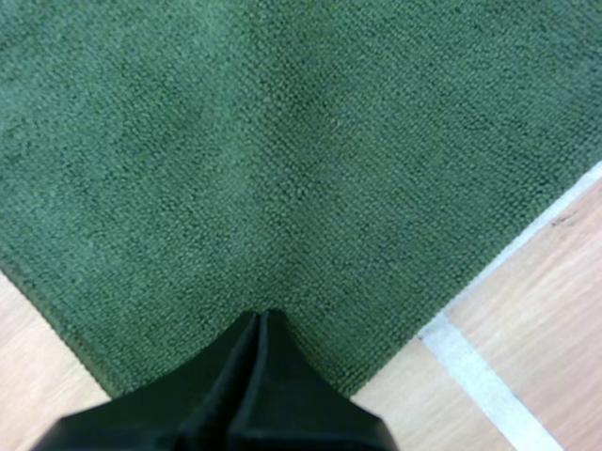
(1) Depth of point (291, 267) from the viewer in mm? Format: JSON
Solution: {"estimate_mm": 112}
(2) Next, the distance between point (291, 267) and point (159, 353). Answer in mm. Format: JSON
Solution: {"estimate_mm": 49}
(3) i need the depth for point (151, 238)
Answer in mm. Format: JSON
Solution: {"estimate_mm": 116}
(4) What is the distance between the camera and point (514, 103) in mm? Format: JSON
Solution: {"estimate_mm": 107}
